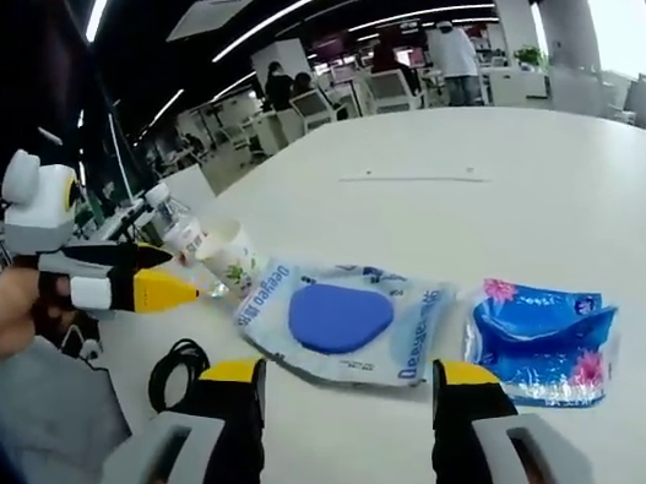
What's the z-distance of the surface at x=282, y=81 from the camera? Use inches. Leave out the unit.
112.3
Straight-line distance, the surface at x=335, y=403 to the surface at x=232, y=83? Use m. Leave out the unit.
6.201
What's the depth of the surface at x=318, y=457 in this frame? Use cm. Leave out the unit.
14.4
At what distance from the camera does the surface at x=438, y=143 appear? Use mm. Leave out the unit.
512
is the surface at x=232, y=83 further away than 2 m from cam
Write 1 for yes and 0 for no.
1
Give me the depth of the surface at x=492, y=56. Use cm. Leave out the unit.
286.2
